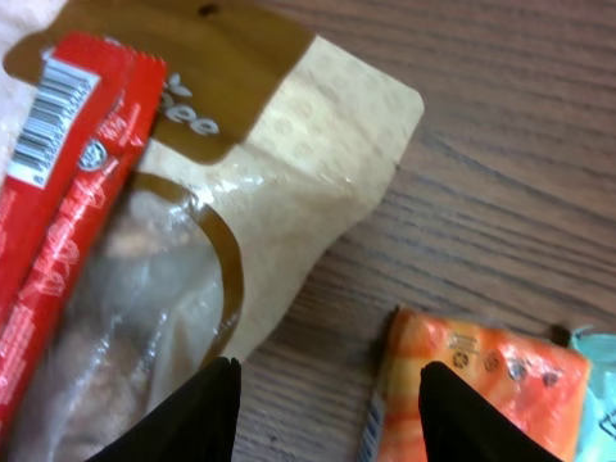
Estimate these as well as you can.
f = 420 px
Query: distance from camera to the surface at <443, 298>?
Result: Looks like 136 millimeters.
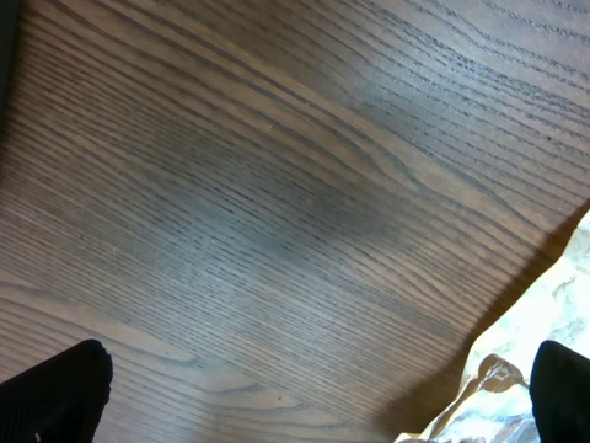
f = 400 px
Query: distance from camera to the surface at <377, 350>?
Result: Looks like 222 millimeters.
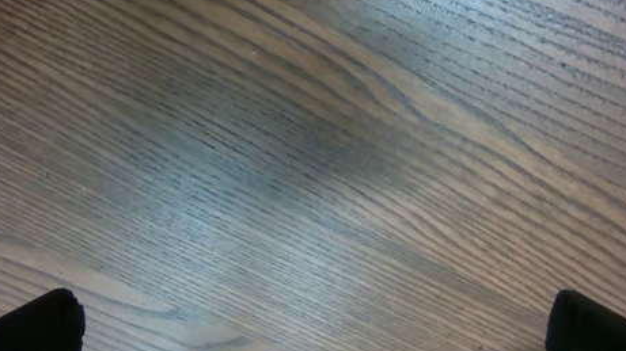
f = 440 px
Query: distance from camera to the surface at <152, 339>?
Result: Looks like 246 millimeters.
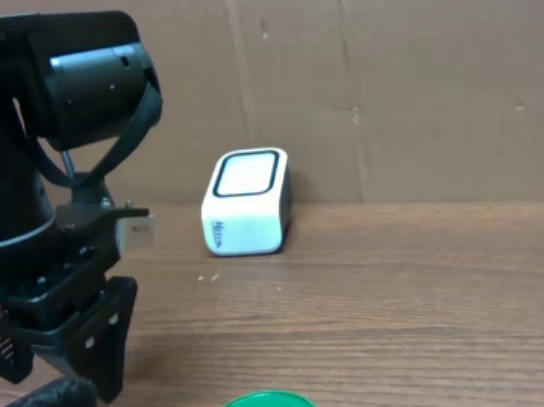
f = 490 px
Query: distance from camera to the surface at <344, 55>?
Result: Looks like 579 millimeters.
